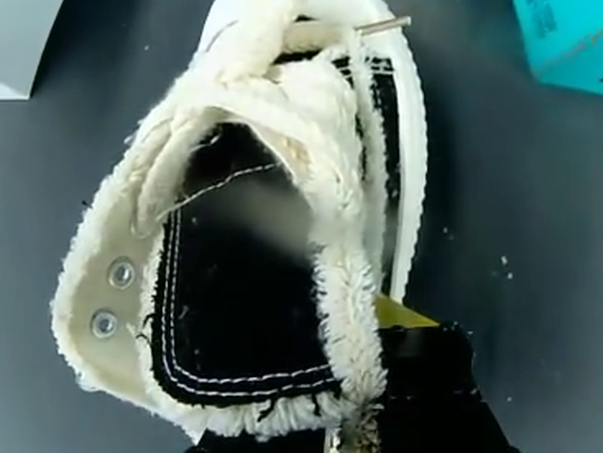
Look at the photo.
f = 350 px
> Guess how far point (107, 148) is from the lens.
roughly 0.19 m
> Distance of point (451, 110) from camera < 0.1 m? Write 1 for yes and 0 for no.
0
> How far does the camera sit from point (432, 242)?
roughly 0.19 m
